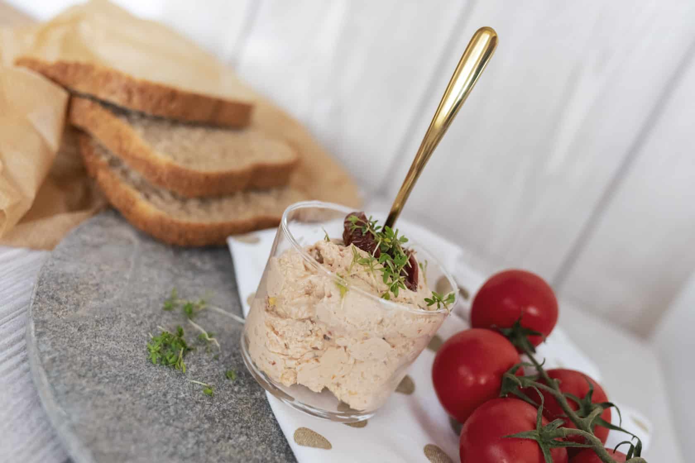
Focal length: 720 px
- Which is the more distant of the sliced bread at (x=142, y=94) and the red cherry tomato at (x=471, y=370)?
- the sliced bread
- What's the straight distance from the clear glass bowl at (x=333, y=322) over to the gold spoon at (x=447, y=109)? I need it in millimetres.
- 89 mm
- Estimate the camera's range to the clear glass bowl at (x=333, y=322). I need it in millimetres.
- 244 mm
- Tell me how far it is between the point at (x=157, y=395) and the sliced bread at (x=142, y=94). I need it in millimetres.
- 186 mm
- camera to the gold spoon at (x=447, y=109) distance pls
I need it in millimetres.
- 264 mm
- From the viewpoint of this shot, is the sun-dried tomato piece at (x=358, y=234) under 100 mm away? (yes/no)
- no
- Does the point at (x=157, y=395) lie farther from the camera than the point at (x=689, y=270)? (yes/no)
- no
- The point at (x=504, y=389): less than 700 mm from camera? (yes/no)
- yes
